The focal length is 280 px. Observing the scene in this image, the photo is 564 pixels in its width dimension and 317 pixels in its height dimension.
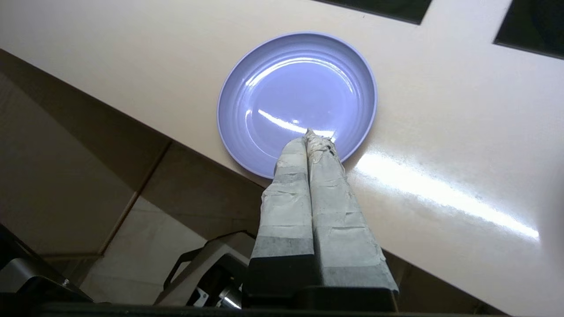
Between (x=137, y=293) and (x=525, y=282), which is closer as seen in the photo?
(x=525, y=282)

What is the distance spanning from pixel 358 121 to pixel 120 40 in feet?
1.362

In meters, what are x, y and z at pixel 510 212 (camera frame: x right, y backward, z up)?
(0.221, -0.275, -0.053)

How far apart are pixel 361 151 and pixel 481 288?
6.80 inches

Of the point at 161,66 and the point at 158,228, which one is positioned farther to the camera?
the point at 158,228

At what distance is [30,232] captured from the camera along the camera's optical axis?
42.35 inches

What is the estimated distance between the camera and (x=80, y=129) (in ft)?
3.529

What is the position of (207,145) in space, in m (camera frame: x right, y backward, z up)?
(-0.099, -0.377, 0.016)

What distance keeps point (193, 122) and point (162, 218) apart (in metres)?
1.159

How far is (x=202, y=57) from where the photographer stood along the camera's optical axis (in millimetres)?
423

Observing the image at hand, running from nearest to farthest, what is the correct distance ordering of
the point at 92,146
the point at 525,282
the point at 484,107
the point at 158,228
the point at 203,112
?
the point at 525,282
the point at 484,107
the point at 203,112
the point at 92,146
the point at 158,228

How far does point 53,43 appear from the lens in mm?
516

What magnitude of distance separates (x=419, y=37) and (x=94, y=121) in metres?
1.175

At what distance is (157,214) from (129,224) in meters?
0.162

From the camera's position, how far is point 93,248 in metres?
1.365

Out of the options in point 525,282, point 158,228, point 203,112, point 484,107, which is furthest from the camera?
point 158,228

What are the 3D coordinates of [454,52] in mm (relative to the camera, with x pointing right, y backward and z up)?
(202, -336, 125)

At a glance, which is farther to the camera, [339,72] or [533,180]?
[339,72]

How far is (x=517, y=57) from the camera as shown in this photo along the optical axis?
0.317 meters

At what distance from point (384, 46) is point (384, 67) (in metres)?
0.030

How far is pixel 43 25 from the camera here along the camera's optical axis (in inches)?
21.29

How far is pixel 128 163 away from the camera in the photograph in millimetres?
1335

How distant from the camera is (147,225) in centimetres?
140.6
